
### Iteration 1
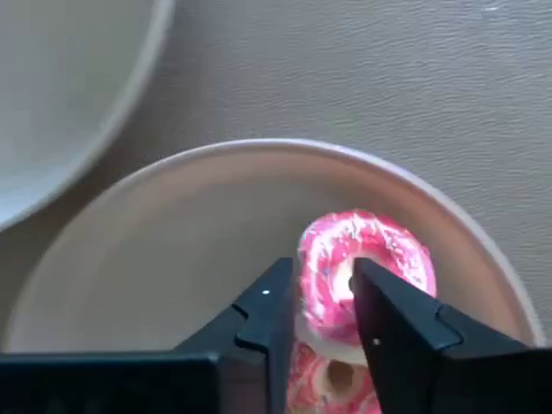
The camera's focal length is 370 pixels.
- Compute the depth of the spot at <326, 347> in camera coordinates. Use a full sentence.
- The spot at <326, 347> lies at roughly 3.9 inches from the camera.
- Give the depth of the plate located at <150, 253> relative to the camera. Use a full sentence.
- Seen from the camera, the plate located at <150, 253> lies at a depth of 5.2 inches.
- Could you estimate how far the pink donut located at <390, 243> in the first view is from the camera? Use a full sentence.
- The depth of the pink donut located at <390, 243> in the first view is 4.1 inches.
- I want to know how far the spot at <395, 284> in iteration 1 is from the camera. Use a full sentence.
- The range from the camera to the spot at <395, 284> in iteration 1 is 3.3 inches.

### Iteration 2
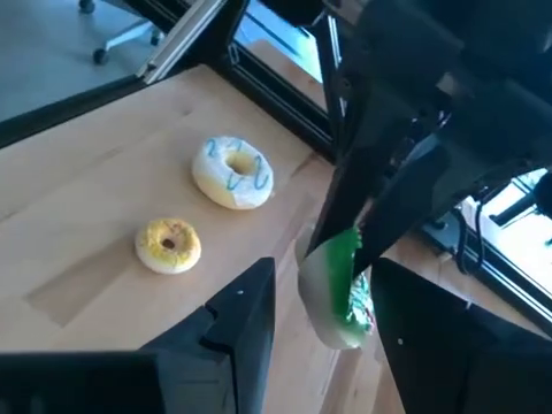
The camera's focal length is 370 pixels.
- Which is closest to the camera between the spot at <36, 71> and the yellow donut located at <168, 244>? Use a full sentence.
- Out of the spot at <36, 71> and the yellow donut located at <168, 244>, closest to the camera is the yellow donut located at <168, 244>.
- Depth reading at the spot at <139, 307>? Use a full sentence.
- From the viewpoint of this photo, the spot at <139, 307> is 10.3 inches away.

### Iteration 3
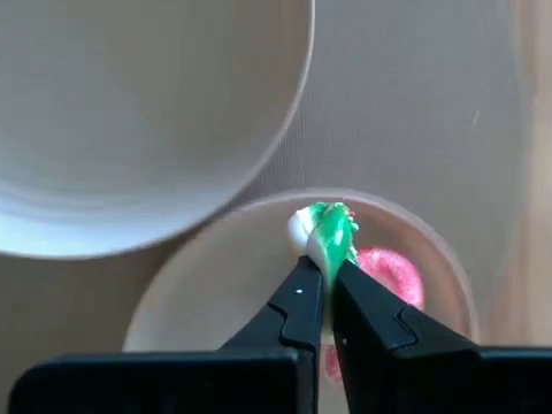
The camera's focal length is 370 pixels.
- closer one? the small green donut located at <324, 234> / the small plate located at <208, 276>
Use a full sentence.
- Between the small green donut located at <324, 234> and the small plate located at <208, 276>, the one closer to the camera is the small green donut.
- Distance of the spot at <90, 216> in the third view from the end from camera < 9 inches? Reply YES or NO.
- YES.

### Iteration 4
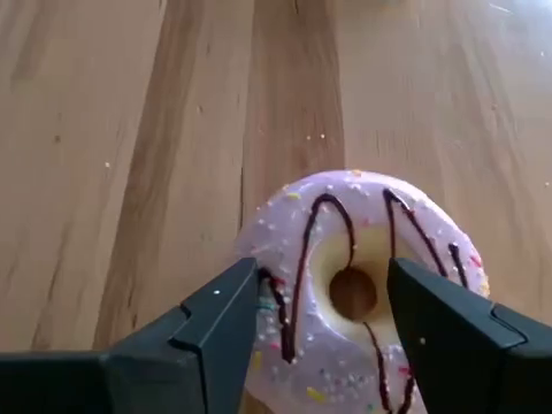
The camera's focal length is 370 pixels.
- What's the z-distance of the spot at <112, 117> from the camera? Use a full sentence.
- The spot at <112, 117> lies at roughly 6.0 inches from the camera.
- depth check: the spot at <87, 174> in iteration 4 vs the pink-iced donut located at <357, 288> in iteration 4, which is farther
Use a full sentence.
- Of the spot at <87, 174> in iteration 4 and the pink-iced donut located at <357, 288> in iteration 4, the more distant from the viewpoint is the spot at <87, 174> in iteration 4.
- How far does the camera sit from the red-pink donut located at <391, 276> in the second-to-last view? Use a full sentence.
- The camera depth at the red-pink donut located at <391, 276> in the second-to-last view is 7.1 inches.
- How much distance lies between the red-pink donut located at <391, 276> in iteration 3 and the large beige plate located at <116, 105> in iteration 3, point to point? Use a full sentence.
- Between the red-pink donut located at <391, 276> in iteration 3 and the large beige plate located at <116, 105> in iteration 3, the distance is 5.8 inches.
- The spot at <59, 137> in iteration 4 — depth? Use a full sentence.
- The distance between the lens and the spot at <59, 137> in iteration 4 is 5.8 inches.
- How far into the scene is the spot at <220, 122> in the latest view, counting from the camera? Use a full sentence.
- Looking through the camera, the spot at <220, 122> in the latest view is about 6.1 inches away.
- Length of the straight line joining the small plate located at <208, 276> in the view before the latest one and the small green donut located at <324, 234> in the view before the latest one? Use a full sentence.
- The real-world distance between the small plate located at <208, 276> in the view before the latest one and the small green donut located at <324, 234> in the view before the latest one is approximately 3.5 inches.
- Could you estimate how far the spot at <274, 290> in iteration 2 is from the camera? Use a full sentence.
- The z-distance from the camera to the spot at <274, 290> in iteration 2 is 3.7 inches.
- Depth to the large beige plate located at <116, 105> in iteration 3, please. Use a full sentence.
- The range from the camera to the large beige plate located at <116, 105> in iteration 3 is 6.4 inches.
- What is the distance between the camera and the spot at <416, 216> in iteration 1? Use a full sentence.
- The camera is separated from the spot at <416, 216> in iteration 1 by 4.9 inches.
